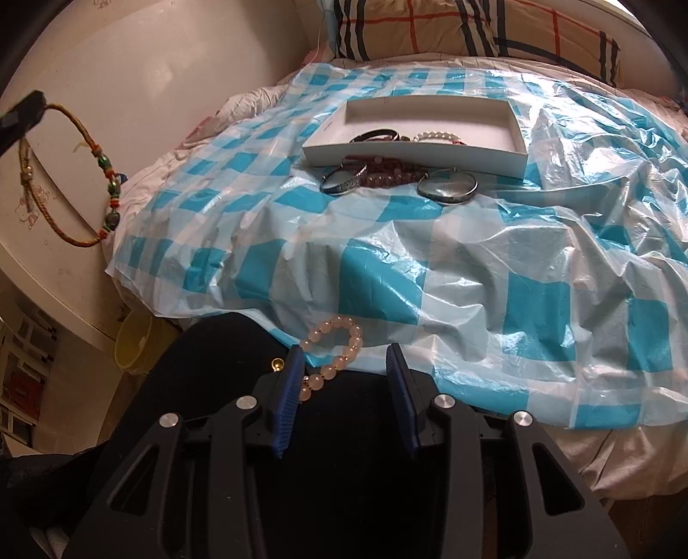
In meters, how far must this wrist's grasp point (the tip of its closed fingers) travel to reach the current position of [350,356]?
0.010

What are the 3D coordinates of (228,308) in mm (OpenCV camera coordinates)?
(-112, 19, 235)

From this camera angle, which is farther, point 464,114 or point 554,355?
point 464,114

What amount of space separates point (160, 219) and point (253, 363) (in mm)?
346

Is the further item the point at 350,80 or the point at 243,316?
the point at 350,80

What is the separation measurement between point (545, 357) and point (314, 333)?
5.73 inches

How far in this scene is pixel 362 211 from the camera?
0.248m

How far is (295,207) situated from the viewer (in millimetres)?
252

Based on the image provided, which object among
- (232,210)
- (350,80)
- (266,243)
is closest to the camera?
(266,243)

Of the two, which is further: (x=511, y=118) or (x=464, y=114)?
(x=464, y=114)

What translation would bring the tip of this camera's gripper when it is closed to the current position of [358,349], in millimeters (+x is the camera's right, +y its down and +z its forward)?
(6, -3, 12)

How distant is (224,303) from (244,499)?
8.85 inches

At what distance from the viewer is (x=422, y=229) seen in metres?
0.186

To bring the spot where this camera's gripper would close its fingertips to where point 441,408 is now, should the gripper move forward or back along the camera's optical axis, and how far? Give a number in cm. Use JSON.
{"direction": "back", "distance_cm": 5.7}

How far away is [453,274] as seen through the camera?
161 mm

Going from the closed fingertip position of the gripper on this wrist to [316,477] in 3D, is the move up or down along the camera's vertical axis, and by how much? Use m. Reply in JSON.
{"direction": "down", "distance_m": 0.051}

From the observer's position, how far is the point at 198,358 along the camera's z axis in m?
0.164

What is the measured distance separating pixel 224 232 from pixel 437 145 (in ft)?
0.873

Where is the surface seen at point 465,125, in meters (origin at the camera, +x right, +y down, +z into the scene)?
(0.184, -0.250, 0.318)

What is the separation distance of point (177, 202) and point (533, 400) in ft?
1.635

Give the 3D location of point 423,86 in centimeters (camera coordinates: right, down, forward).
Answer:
(20.1, -52.1, 51.3)

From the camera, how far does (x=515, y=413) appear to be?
2.57 inches

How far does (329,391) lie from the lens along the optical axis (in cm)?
12.8

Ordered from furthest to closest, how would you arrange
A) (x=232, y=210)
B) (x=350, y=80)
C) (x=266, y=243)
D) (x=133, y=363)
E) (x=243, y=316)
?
(x=350, y=80), (x=133, y=363), (x=232, y=210), (x=266, y=243), (x=243, y=316)

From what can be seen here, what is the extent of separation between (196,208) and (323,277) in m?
0.287

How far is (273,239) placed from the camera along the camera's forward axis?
0.217 m

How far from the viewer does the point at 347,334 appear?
0.151 metres
